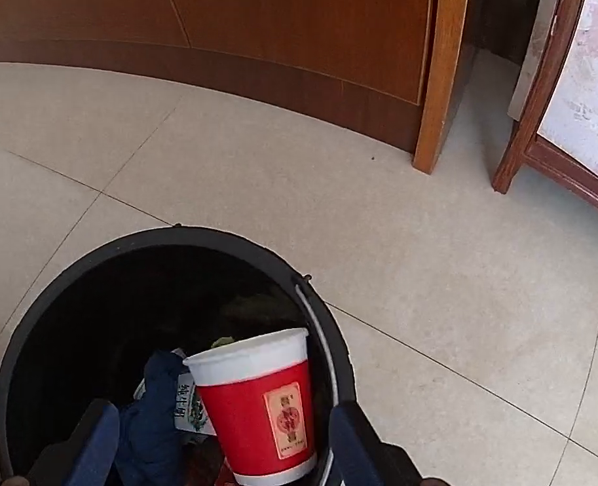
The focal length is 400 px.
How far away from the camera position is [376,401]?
0.422 m

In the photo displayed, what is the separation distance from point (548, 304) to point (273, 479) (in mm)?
444

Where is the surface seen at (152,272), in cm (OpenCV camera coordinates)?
(-10.6, 2.0, 27.9)

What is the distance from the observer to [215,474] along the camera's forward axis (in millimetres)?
326

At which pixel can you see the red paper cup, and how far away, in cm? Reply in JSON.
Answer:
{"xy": [264, 414], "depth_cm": 20.0}

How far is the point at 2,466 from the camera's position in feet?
0.594

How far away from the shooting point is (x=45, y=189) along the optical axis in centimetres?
62.3

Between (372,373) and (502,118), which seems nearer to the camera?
(372,373)

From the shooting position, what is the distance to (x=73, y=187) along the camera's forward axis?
0.615 metres

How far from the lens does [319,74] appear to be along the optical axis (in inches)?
21.37

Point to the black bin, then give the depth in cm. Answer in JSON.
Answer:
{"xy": [35, 322], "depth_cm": 23.4}

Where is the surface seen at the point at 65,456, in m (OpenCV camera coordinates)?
(-0.052, 0.048, 0.071)

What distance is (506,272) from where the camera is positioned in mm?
489

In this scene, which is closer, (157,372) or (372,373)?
(157,372)

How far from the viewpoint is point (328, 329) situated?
0.718 feet

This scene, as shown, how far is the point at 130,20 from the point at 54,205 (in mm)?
361

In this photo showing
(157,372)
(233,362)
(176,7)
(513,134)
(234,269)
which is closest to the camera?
(233,362)

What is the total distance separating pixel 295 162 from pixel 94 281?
39.1 cm
